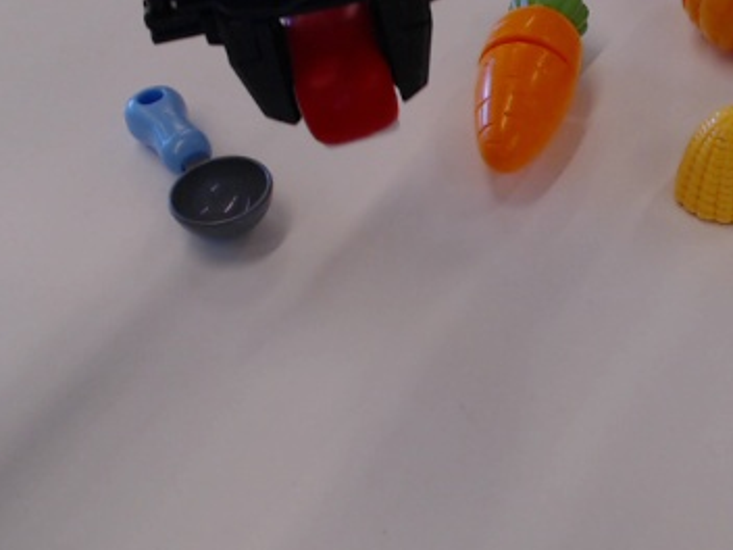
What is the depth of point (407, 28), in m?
0.380
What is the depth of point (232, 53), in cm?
37.3
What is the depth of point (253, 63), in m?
0.378
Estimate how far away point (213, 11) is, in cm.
36.4
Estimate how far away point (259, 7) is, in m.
0.369
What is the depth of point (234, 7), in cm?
36.4
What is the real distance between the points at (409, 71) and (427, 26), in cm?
2.1
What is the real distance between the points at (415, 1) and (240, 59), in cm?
5.5
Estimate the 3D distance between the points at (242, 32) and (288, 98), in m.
0.034
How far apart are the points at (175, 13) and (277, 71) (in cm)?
3.4
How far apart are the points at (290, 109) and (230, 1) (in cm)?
4.6
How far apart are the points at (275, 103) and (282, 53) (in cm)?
1.8
